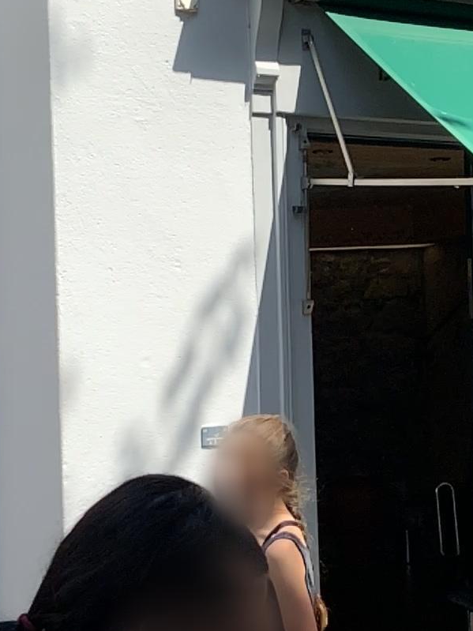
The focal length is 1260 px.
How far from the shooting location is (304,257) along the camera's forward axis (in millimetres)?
4882

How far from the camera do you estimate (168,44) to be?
15.1 ft

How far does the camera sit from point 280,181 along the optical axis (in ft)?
15.7

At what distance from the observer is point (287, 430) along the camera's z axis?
3.04 m

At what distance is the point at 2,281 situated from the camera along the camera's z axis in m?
4.58

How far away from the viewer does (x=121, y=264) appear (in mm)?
4476

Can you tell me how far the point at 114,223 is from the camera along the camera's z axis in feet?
14.7

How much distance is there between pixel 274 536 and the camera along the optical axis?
2.95 m

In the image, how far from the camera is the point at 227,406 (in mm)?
4641
